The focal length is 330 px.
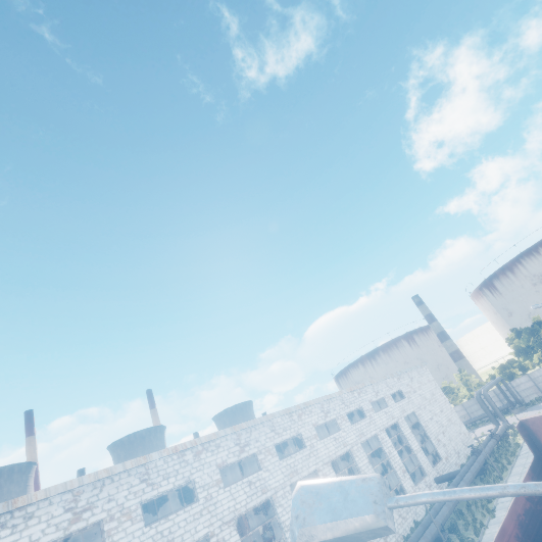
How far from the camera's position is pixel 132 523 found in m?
14.4

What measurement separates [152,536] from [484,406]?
1613 inches

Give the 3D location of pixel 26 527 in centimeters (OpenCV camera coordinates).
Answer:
(-938, 994, 1253)

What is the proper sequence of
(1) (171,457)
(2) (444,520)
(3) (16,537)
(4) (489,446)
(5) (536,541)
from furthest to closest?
1. (4) (489,446)
2. (2) (444,520)
3. (1) (171,457)
4. (3) (16,537)
5. (5) (536,541)

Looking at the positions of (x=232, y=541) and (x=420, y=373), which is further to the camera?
(x=420, y=373)

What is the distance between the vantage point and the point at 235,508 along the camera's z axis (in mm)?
17384

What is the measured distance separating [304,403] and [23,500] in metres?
17.6

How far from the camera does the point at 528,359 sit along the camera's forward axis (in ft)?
164

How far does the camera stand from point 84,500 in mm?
14011

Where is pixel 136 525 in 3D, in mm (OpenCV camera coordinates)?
(-6024, 11553, 14484)

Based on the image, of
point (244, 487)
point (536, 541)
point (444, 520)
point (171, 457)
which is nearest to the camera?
point (536, 541)

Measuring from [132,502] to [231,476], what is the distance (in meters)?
25.7

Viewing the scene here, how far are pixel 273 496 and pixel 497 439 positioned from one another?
27.9m

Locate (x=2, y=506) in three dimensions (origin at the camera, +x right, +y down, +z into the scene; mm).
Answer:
(-10088, 8988, 12360)

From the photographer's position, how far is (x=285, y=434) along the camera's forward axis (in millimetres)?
22555

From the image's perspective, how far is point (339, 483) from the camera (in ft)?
8.56

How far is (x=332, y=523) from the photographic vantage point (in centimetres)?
241

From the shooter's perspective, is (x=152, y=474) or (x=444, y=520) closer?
(x=152, y=474)

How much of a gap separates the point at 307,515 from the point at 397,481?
31791 millimetres

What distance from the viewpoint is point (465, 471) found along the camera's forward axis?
27322mm

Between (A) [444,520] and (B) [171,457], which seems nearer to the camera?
(B) [171,457]

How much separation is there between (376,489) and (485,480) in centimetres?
3271

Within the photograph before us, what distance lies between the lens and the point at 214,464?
59.9 ft
